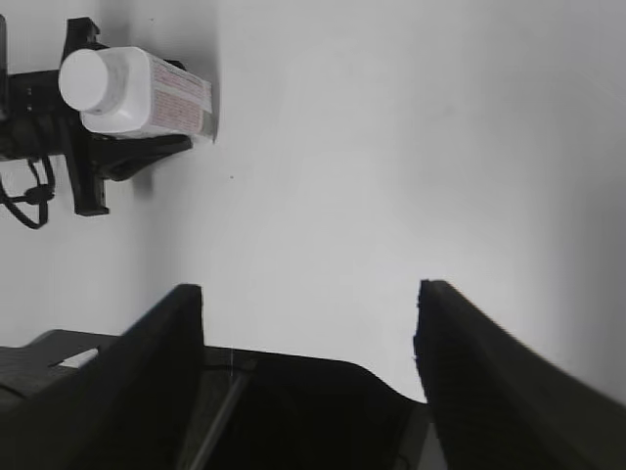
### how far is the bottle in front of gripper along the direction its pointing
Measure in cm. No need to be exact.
23 cm from the fingertips.

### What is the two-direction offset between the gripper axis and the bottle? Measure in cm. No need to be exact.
Correction is 10 cm left and 2 cm up.

